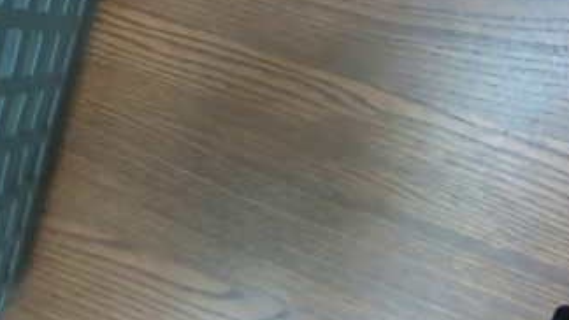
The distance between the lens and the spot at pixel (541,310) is 38 cm.
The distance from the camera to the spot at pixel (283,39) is 38 cm.
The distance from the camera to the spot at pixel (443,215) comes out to 38 cm.
